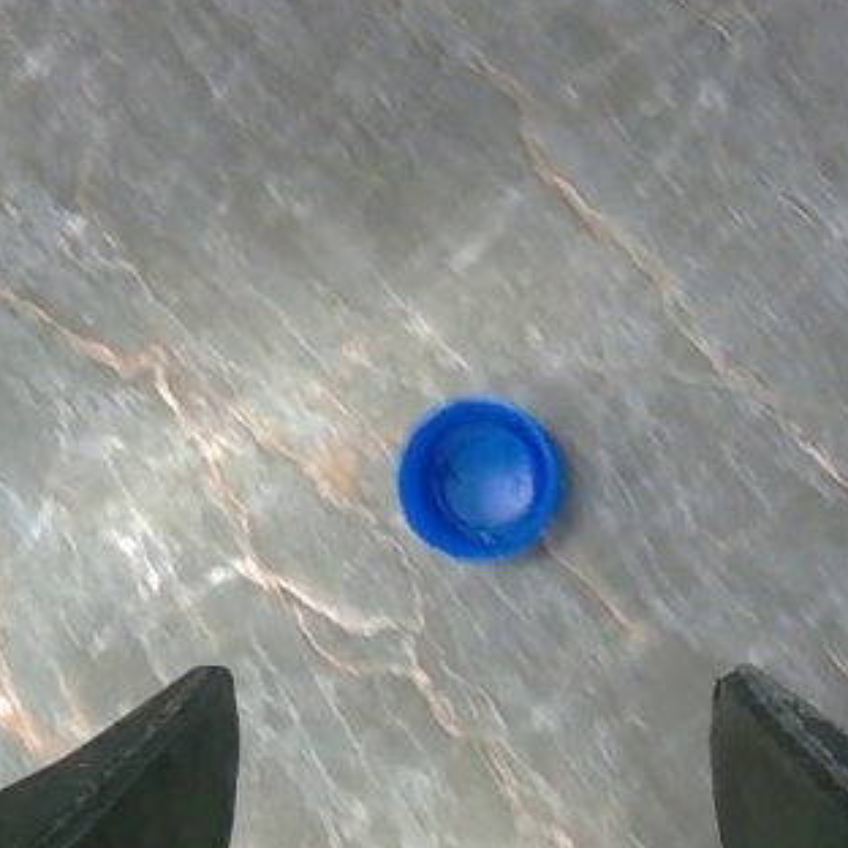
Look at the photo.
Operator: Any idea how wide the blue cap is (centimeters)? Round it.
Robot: 3 cm
